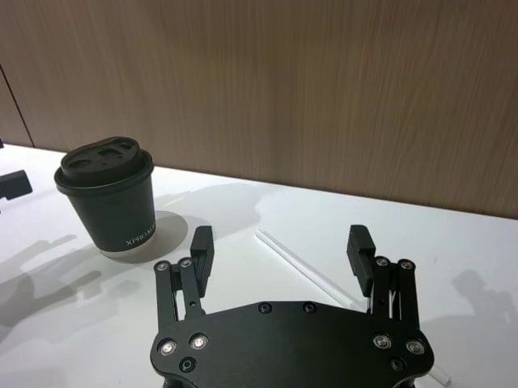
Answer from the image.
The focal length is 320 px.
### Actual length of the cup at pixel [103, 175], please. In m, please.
It's 0.115 m long.

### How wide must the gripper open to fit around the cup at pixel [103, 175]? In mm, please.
Around 80 mm across.

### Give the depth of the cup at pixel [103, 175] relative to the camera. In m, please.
Roughly 0.283 m from the viewpoint.

